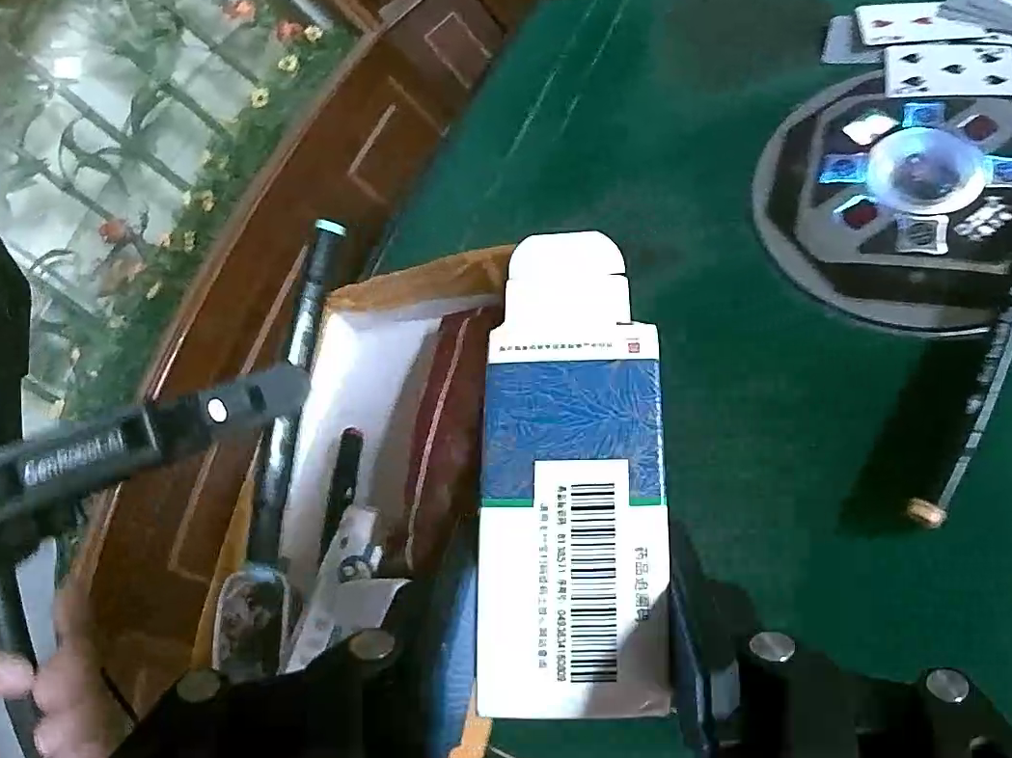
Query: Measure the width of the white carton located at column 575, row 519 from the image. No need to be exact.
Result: Just about 3 cm.
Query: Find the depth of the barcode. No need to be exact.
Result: About 10 cm from the camera.
